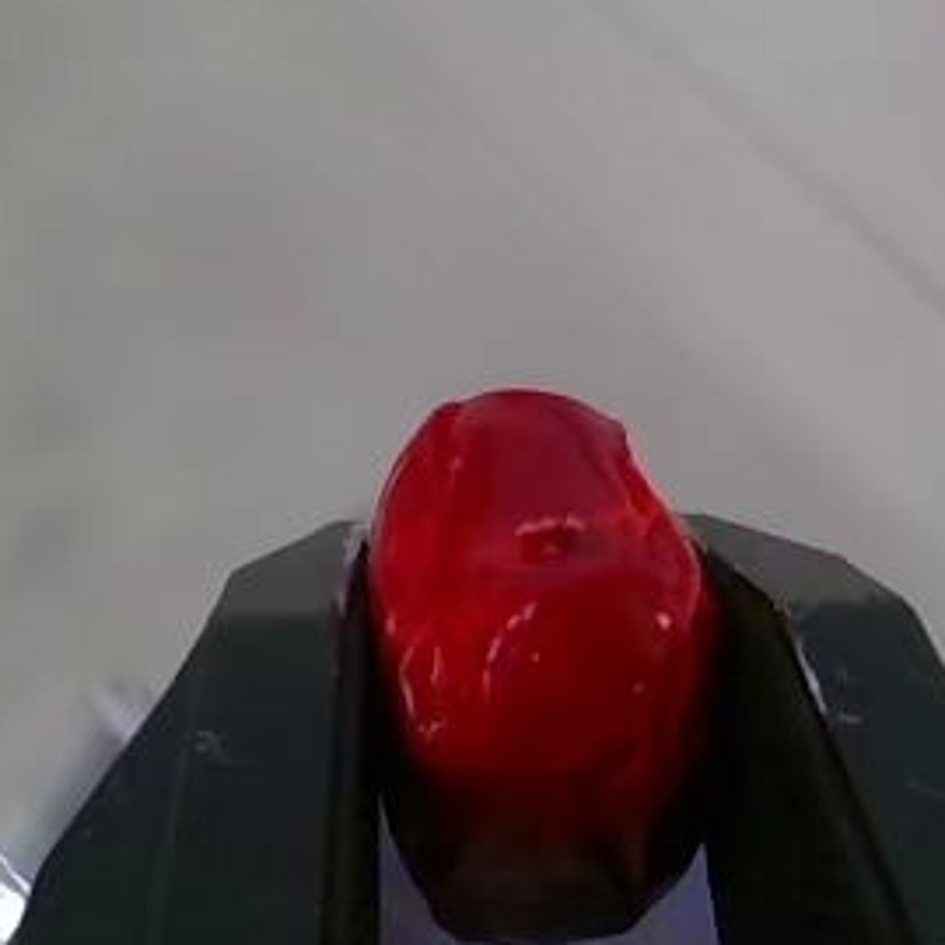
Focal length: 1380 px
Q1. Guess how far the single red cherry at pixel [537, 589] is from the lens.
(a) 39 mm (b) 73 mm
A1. (b)

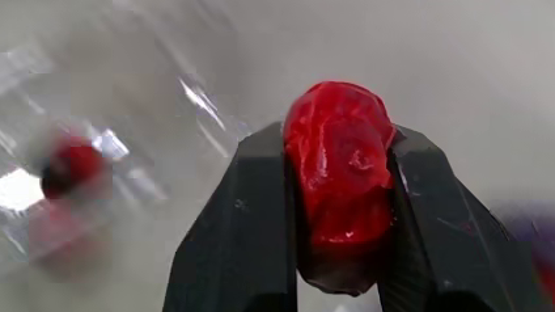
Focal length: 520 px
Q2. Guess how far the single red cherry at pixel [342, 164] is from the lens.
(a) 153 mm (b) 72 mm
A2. (b)

